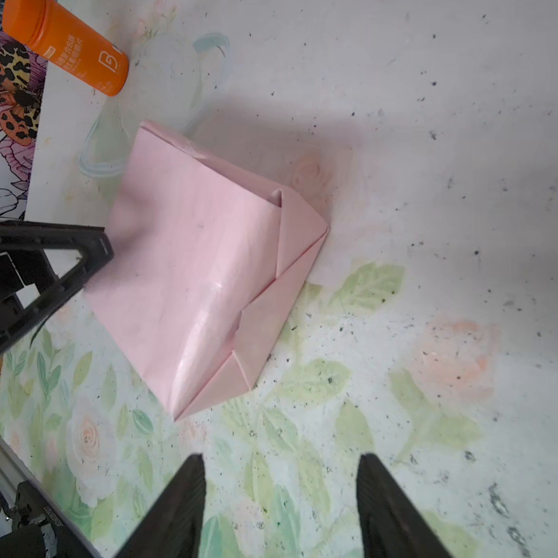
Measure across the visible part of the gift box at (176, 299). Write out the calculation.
Actual size ≈ 13.5 cm
Endpoints: (140, 375), (240, 168)
Size in the image = √((240 − 140)² + (375 − 168)²) = 230 px
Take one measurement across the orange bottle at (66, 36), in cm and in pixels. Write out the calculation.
Actual size ≈ 5.2 cm
Endpoints: (50, 61), (78, 18)
Size in the image = √((78 − 50)² + (61 − 18)²) = 51 px
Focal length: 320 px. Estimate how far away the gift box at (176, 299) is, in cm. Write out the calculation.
Distance = focal length × actual size ÷ size in the image = 320 × 13.5 ÷ 230 = 18.8 cm
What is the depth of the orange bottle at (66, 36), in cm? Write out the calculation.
Distance = focal length × actual size ÷ size in the image = 320 × 5.2 ÷ 51 = 32.6 cm
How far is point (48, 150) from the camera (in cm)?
50.0
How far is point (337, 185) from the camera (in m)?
0.226
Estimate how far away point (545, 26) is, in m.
0.169
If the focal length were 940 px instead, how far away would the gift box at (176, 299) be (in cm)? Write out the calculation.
Distance = focal length × actual size ÷ size in the image = 940 × 13.5 ÷ 230 = 55.2 cm
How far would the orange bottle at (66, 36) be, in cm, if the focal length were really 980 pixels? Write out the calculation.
Distance = focal length × actual size ÷ size in the image = 980 × 5.2 ÷ 51 = 99.9 cm
